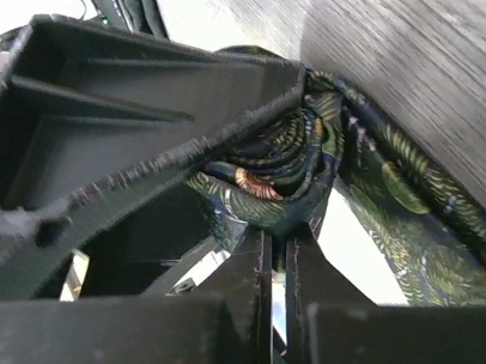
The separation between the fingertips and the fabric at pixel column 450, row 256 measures 5 centimeters.
